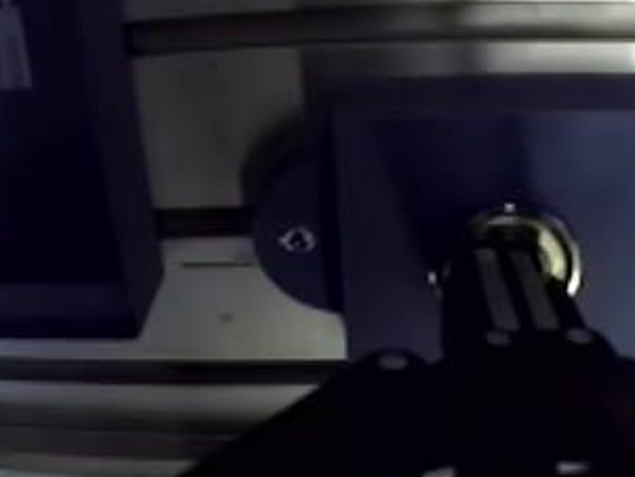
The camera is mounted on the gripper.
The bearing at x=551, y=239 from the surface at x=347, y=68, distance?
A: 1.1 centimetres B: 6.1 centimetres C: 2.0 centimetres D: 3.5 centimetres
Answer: B: 6.1 centimetres
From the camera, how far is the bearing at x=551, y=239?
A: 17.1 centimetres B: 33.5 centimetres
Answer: A: 17.1 centimetres
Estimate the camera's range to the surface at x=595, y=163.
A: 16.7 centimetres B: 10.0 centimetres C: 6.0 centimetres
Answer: A: 16.7 centimetres
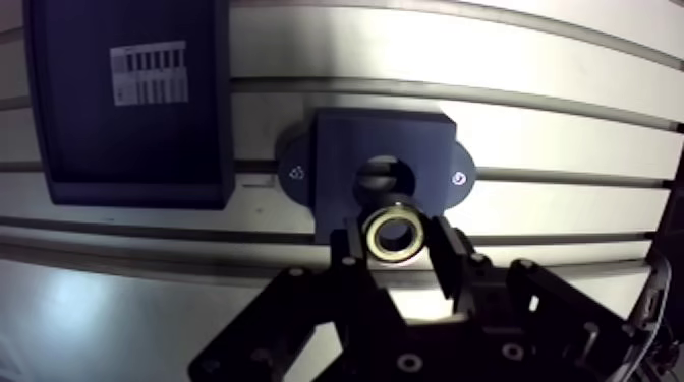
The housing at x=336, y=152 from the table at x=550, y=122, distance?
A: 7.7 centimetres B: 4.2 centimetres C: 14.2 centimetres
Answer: C: 14.2 centimetres
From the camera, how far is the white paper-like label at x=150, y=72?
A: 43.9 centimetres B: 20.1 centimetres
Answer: B: 20.1 centimetres
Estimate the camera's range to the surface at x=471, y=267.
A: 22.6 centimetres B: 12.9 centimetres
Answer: B: 12.9 centimetres
